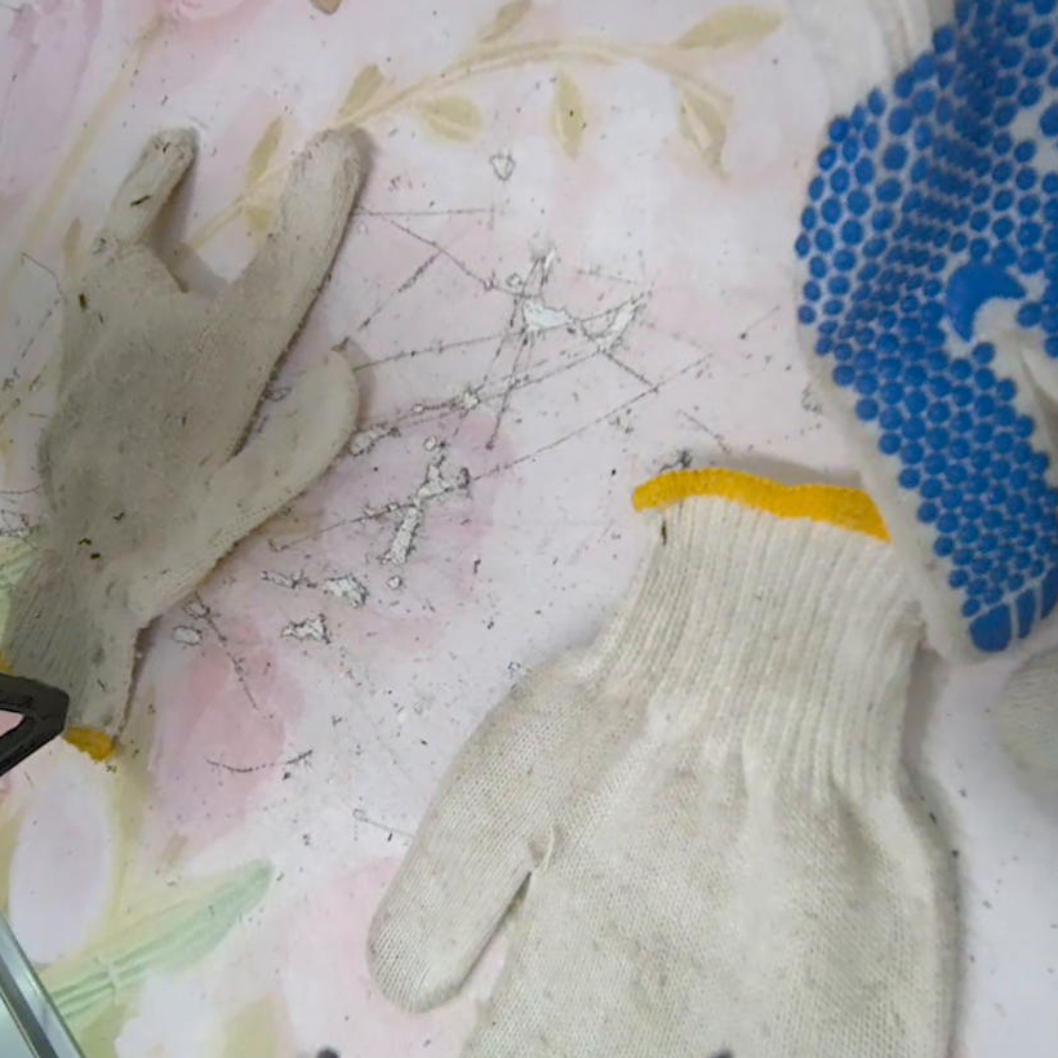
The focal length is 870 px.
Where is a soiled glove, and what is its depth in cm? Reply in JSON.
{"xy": [689, 809], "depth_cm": 20.3}
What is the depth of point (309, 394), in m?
0.29
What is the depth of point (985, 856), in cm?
18.0
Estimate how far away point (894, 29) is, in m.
0.12
